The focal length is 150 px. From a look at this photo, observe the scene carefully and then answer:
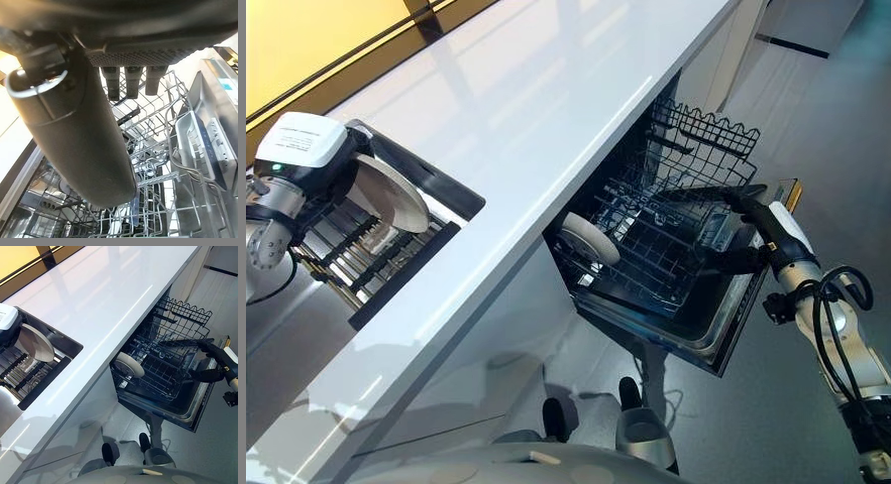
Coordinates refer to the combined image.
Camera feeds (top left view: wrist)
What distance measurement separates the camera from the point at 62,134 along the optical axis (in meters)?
0.063

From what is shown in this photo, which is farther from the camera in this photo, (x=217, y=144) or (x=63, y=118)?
(x=217, y=144)

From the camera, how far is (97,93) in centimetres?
6.5

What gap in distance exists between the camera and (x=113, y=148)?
0.079 metres

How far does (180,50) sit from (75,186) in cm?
8.4

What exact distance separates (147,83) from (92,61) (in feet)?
0.246

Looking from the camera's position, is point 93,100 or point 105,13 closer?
point 105,13

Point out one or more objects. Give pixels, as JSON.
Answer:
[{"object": "rack", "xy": [167, 164]}]

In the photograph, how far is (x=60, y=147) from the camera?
68 millimetres

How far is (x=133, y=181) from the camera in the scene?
99 mm

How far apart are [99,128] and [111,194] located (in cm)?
4.8

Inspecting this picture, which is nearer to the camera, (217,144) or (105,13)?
(105,13)

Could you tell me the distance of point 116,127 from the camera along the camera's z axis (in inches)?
3.11

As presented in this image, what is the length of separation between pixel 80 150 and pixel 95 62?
0.138 ft

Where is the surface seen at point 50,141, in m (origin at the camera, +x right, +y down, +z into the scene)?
(-0.030, 0.010, 0.065)

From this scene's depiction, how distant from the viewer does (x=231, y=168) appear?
27.5 centimetres

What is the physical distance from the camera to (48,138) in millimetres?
64

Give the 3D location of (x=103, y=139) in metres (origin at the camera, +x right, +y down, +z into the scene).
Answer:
(-0.007, 0.010, 0.073)
